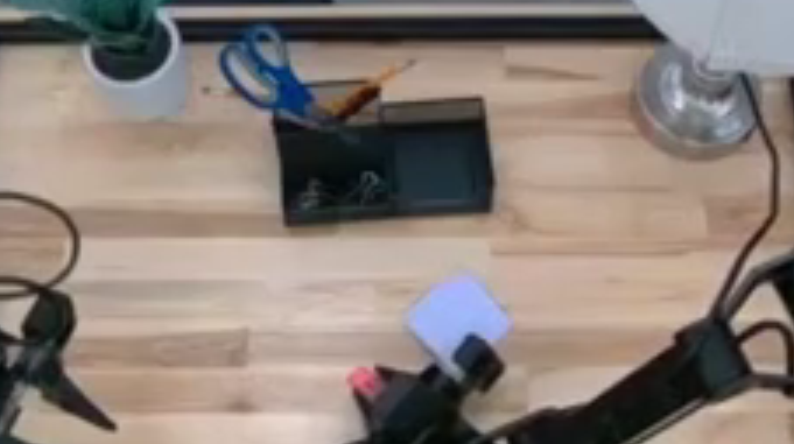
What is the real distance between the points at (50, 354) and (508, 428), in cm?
35.8
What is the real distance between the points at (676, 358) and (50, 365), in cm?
46.6
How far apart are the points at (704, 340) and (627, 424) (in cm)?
9.3
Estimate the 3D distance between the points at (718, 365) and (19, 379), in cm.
52.2
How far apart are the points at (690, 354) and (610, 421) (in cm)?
9.5
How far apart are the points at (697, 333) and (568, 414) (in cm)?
14.1
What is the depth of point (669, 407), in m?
0.738
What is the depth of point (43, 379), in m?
0.852
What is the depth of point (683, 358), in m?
0.722
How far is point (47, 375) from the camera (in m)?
0.854
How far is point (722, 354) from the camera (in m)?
0.711
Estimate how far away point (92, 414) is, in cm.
86.0
